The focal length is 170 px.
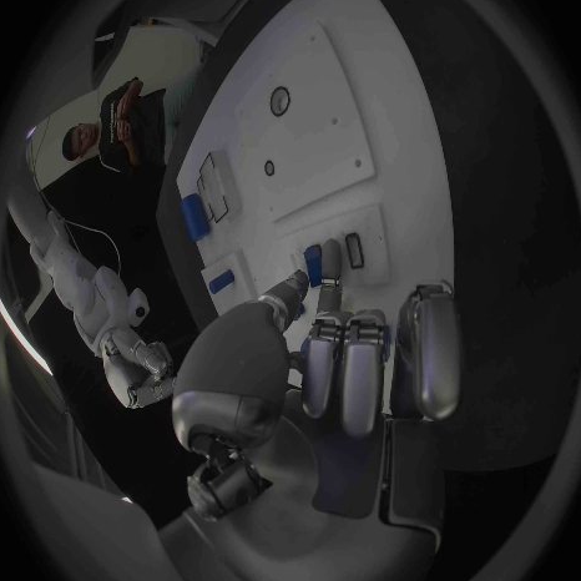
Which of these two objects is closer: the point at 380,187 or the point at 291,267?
the point at 380,187

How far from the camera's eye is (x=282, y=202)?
0.510 feet

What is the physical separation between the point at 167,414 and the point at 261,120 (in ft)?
5.109

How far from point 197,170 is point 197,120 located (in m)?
0.068

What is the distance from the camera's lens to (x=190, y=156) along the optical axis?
235mm

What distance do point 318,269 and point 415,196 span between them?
0.289 ft

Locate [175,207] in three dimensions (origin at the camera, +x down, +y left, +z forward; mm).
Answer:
(-165, 287, 352)

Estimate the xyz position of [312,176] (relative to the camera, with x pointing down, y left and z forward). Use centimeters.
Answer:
(-7.5, -1.7, 12.7)

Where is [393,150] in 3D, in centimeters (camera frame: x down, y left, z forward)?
(-7.9, -7.0, 9.0)

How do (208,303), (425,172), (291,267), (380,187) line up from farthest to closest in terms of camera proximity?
(208,303), (291,267), (380,187), (425,172)

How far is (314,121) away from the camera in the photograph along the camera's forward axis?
107 millimetres

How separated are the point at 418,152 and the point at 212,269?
30.8 cm

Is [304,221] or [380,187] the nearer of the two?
[380,187]

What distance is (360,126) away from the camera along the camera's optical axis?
0.091m

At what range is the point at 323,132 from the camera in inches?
4.22

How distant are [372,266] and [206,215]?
25.9cm

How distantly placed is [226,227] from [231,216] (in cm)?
3.9

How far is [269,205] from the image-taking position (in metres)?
0.166

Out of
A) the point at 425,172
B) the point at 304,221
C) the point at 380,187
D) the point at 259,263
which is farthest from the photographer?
the point at 259,263

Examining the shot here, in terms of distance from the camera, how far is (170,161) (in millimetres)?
297

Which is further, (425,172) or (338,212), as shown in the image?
(338,212)

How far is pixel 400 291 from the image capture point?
0.409ft

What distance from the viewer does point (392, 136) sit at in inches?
3.43
